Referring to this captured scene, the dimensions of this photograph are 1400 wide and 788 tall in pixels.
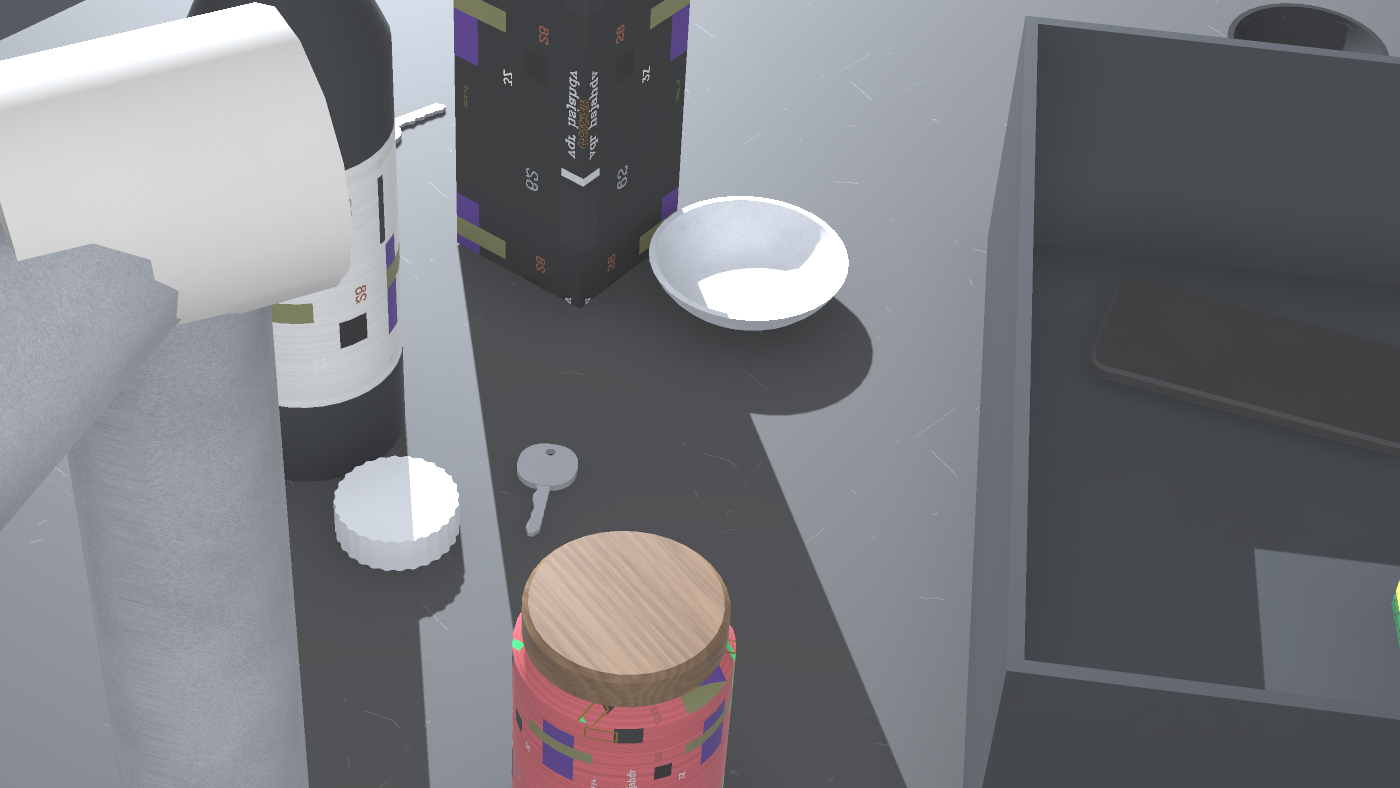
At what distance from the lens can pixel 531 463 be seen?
970 mm

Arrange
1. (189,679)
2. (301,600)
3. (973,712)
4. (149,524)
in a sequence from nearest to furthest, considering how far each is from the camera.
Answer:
(149,524), (189,679), (973,712), (301,600)

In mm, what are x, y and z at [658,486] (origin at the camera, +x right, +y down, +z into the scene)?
(-17, 38, 969)

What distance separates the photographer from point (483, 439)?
984 mm

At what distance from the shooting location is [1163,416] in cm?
101.3

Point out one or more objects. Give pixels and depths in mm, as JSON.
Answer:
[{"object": "key", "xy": [545, 476], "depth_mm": 965}, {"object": "jar", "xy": [622, 667], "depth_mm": 740}]

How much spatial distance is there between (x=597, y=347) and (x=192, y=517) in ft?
1.696

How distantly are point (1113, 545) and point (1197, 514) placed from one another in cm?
4.2

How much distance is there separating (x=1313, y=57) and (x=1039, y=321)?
6.38 inches

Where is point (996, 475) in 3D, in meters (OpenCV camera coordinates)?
(0.109, 0.030, 0.879)

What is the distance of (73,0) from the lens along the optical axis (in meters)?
2.689

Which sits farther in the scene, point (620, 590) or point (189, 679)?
point (620, 590)

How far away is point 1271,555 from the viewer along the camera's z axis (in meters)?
0.954

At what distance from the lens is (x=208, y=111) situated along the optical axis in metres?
0.464

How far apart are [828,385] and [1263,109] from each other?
8.86 inches

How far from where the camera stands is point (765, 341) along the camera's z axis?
40.97 inches

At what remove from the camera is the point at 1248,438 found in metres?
1.006
